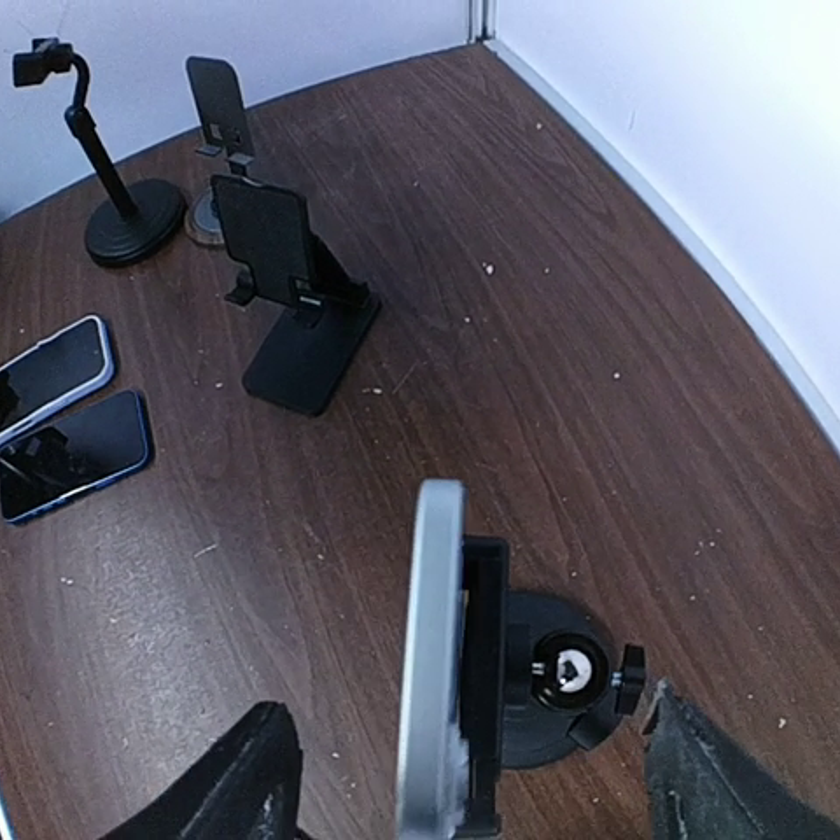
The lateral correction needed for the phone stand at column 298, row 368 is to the left.
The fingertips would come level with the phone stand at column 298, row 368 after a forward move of 13.7 in.
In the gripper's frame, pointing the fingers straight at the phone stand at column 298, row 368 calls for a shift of 5.0 in left and 2.1 in down.
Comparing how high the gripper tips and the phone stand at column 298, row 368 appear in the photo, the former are lower.
